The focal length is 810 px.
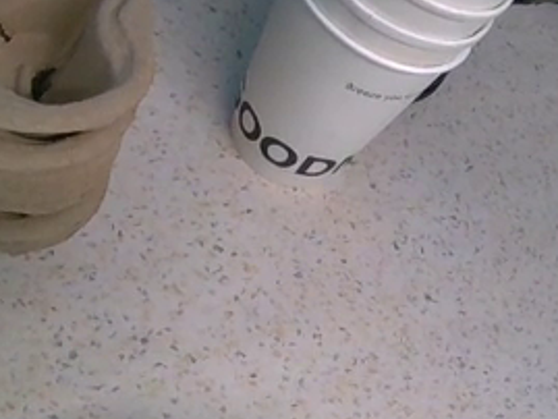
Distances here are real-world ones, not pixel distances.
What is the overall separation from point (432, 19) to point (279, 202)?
0.136 meters

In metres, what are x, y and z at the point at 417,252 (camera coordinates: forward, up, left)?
(0.422, -0.023, -0.074)

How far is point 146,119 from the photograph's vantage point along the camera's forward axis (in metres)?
0.399

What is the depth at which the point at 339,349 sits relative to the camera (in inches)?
14.60

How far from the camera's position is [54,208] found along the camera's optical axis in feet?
0.901

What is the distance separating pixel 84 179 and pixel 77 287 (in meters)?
0.079

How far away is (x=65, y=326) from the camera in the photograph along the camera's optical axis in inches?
12.93

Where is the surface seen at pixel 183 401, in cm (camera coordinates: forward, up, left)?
(33.0, -7.8, 3.8)

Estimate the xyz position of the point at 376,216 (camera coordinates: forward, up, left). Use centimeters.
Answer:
(42.4, -0.4, -5.2)

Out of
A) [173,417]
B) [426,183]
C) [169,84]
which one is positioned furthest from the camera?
[426,183]

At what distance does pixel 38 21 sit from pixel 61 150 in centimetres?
7.8

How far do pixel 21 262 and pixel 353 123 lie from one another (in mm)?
151

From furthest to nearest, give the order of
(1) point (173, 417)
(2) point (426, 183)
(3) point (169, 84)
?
1. (2) point (426, 183)
2. (3) point (169, 84)
3. (1) point (173, 417)

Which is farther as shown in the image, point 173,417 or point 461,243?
point 461,243

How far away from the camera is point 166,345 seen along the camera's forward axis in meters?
0.340

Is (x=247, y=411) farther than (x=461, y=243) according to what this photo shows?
No

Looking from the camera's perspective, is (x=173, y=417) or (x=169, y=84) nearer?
(x=173, y=417)

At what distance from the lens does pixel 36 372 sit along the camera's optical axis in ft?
1.030

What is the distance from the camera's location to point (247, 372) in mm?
348

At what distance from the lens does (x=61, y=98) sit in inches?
11.18

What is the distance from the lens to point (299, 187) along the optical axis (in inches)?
16.12

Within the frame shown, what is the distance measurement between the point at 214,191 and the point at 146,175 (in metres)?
0.033

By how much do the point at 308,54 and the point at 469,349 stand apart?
0.172 meters
